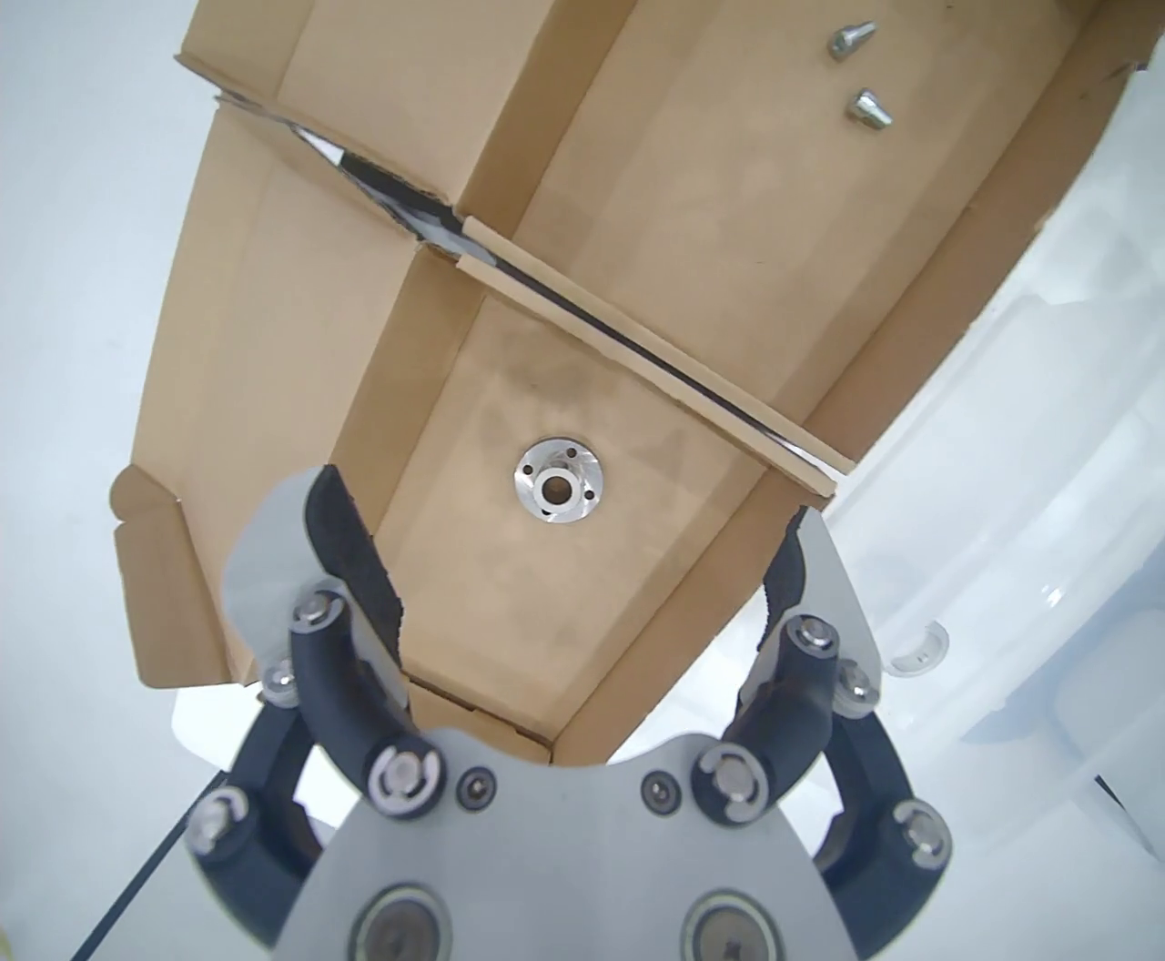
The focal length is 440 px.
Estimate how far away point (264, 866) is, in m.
0.057
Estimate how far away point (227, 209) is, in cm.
30.0
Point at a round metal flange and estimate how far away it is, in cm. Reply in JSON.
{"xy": [556, 475], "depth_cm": 25.7}
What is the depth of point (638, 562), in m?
0.297
